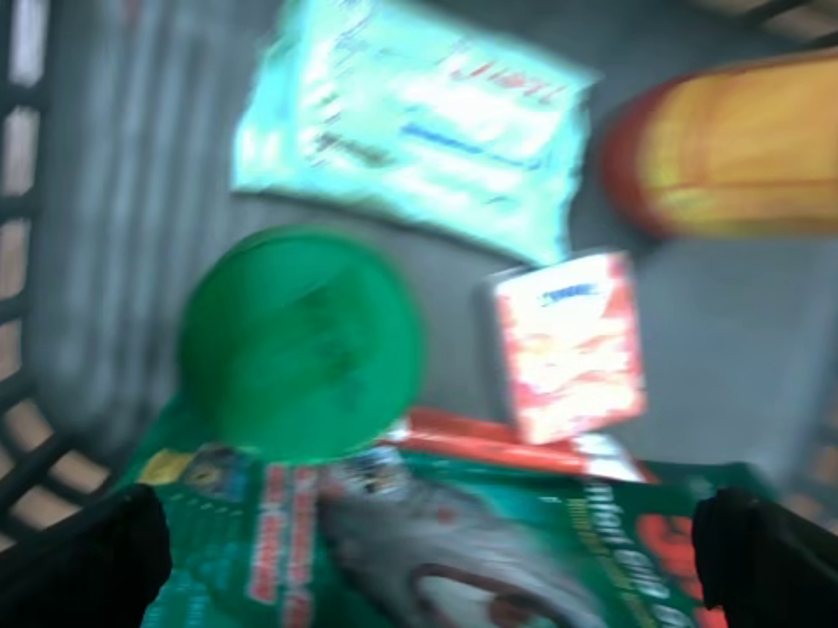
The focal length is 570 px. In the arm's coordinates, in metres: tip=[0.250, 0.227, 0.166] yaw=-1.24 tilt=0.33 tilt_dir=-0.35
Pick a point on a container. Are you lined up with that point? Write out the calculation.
Container: pixel (789, 145)
Spot straight below the gripper: (387, 391)
Gap right in the picture ≈ 0.102 m
Gap up in the picture ≈ 0.067 m
Picture right, in the arm's axes = (cos(yaw), sin(yaw)) = (cos(-1.24), sin(-1.24)) = (0.325, -0.946)
Picture up, in the arm's axes = (-sin(yaw), cos(yaw)) = (0.946, 0.325)
Move = gap right × picture right + gap up × picture up = 0.102 × (0.325, -0.946) + 0.067 × (0.946, 0.325) = (0.097, -0.075) m
Goal = tip + move = (0.250, 0.227) + (0.097, -0.075) = (0.347, 0.152) m
Distance to move = √(0.097² + (-0.075)²) = 0.123 m
Lined up (within 0.02 m)? 0.123 ≥ 0.02, so no
